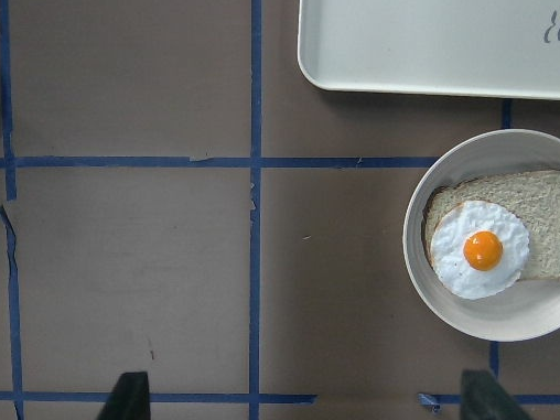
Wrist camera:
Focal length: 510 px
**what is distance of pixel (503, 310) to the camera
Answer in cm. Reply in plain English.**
The distance between the lens and pixel (503, 310) is 50.9 cm.

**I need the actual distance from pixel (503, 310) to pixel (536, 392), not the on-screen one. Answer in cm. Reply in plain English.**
The vector from pixel (503, 310) to pixel (536, 392) has a length of 9.7 cm.

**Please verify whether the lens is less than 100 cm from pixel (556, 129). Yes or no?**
Yes

